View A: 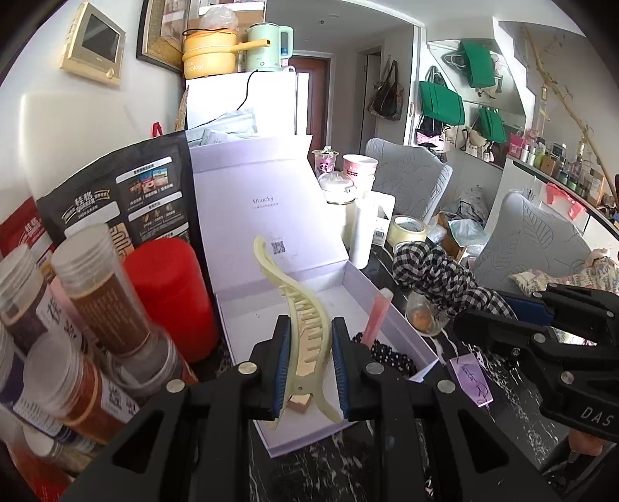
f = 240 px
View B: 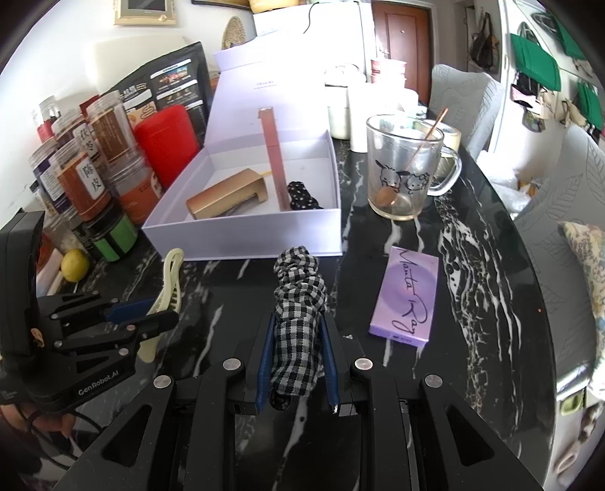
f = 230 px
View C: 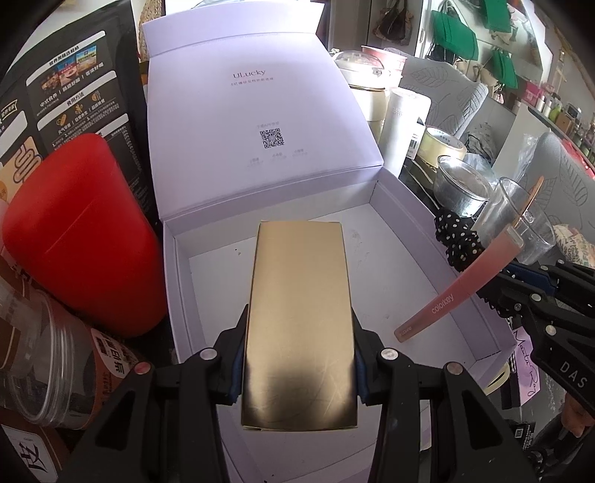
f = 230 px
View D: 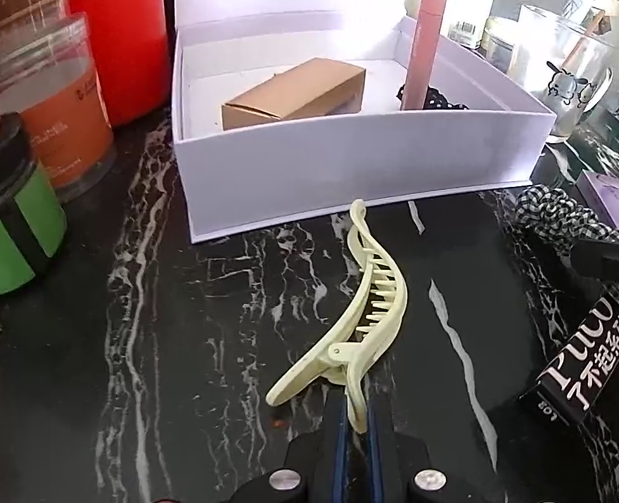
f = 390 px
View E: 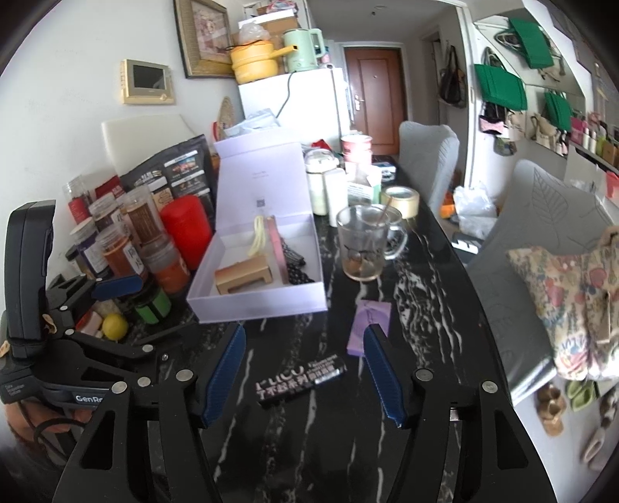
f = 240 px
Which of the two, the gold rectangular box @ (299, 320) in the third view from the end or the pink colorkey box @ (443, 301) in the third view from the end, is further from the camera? the pink colorkey box
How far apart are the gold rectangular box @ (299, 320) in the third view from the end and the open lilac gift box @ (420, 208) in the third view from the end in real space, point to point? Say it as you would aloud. one hundred sixty-six millimetres
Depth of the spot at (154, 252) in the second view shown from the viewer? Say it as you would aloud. two hundred eighty-three millimetres
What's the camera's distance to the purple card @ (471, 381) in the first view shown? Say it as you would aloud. two hundred forty-eight millimetres
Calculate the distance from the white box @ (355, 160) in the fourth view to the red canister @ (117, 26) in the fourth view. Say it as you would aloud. two hundred six millimetres
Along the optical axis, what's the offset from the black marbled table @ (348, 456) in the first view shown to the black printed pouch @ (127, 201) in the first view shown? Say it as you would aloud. thirty-nine millimetres
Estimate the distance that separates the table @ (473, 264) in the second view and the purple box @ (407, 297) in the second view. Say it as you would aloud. one hundred eight millimetres
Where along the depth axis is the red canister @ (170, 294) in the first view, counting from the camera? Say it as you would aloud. two hundred thirteen millimetres
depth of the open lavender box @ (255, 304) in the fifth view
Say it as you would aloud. three hundred fifty-six millimetres
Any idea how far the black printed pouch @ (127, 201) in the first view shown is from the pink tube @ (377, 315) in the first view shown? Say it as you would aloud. three hundred thirty-five millimetres
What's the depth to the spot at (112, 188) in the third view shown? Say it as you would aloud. ninety-nine millimetres
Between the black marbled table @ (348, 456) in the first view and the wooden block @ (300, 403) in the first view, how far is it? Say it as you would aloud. ninety millimetres
